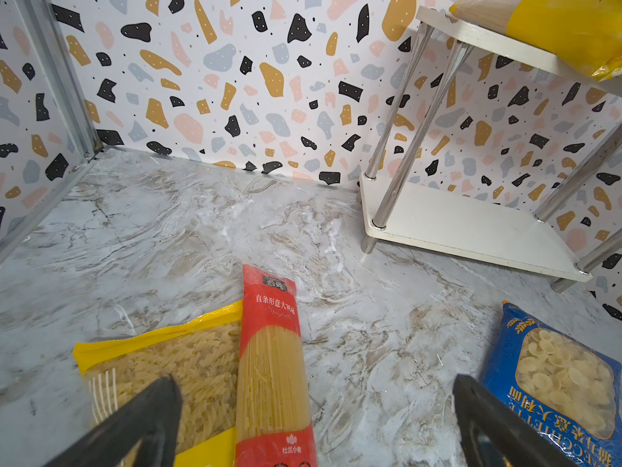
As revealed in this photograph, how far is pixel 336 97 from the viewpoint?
1.856 feet

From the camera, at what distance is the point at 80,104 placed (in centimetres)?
53.9

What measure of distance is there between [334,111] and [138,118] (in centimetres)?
41.3

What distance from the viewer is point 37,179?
0.495 m

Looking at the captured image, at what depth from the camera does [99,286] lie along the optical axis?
36.7 cm

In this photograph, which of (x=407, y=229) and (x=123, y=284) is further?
(x=407, y=229)

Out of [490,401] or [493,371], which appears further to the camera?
[493,371]

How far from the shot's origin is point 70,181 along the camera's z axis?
19.77 inches

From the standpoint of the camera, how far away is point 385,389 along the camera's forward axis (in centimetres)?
34.2

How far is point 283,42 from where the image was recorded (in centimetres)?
50.3

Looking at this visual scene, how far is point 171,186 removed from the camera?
53.5 cm

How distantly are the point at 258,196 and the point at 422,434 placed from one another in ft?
1.559

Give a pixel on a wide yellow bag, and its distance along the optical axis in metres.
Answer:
(181,355), 0.288 metres

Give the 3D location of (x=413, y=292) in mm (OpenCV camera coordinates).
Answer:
(192, 102, 472)

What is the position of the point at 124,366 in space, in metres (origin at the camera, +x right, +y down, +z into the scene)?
(-0.188, 0.125, 0.268)

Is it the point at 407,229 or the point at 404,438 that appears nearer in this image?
the point at 404,438

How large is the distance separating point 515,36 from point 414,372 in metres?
0.443

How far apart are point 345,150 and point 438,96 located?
0.318m

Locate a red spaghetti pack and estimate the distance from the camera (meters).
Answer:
[271,364], 0.283 meters
